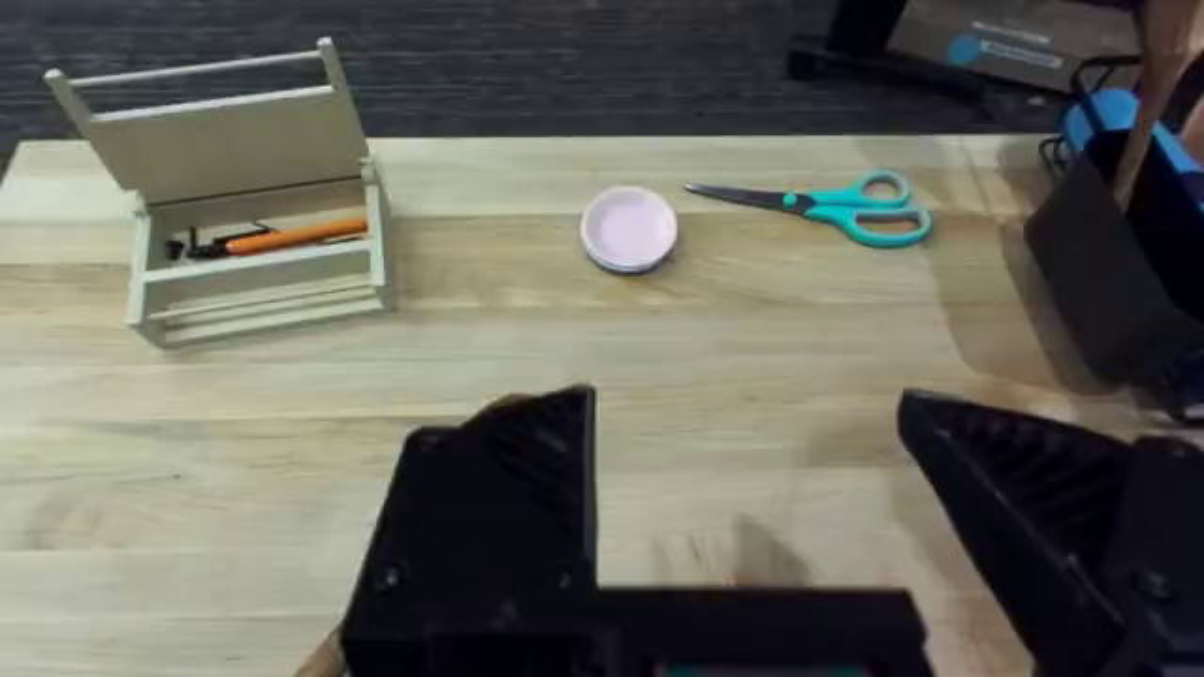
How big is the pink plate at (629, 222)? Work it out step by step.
Physical size ≈ 8.0 cm
Edges: (580, 229), (676, 229)
Size in the image = 676 − 580 = 96 px
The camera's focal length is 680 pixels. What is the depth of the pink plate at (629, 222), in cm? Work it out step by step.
Distance from the camera = focal length × physical size ÷ size in the image = 680 × 8.0 ÷ 96 = 56.7 cm
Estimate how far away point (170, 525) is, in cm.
47.9
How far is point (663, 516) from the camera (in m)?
0.486
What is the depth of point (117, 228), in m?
0.588
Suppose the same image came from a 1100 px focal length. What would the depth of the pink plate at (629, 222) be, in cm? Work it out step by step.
Distance from the camera = focal length × physical size ÷ size in the image = 1100 × 8.0 ÷ 96 = 91.7 cm
